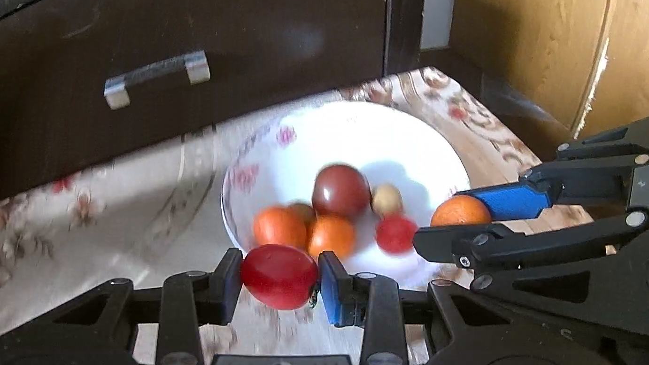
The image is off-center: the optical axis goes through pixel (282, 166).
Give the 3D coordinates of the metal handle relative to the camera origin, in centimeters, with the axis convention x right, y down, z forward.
(-7.2, -9.2, 27.2)
